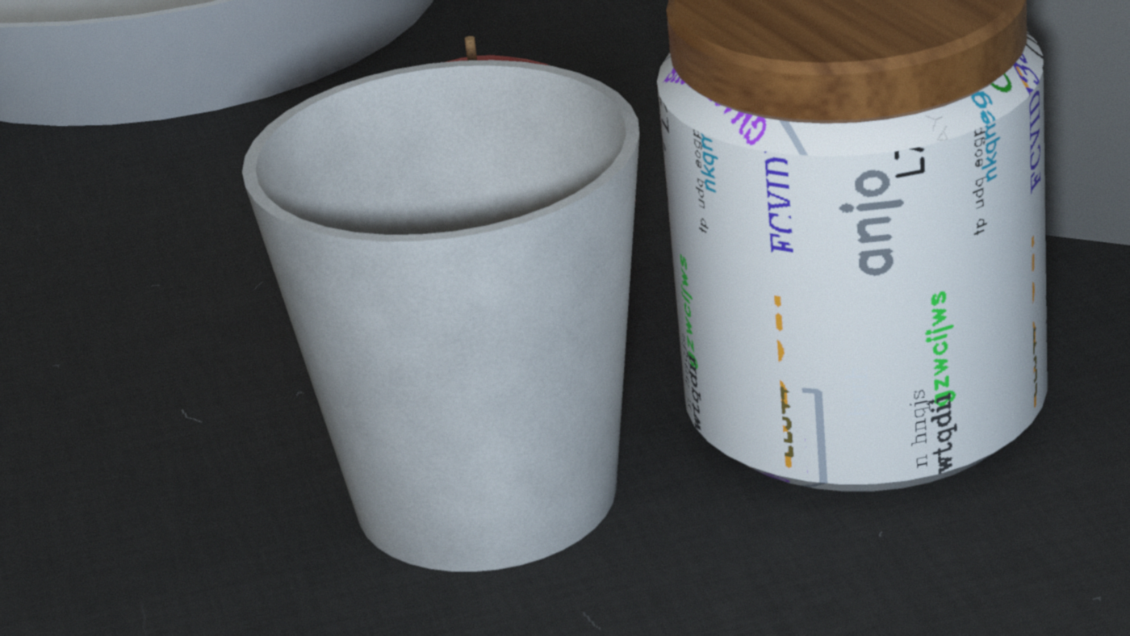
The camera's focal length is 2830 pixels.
Now find how far the jar seen at (856,232) is from pixel (749,366). (Unit: millimeters) -> 48 mm
please estimate depth for the jar seen at (856,232)
(Unit: millimeters) -> 630 mm
Which one is closer up, pixel (646,109) or pixel (1003,6)? -> Pixel (1003,6)
How far is the cup seen at (466,322) from me, looking through this camera (millimeters)? -> 613 mm
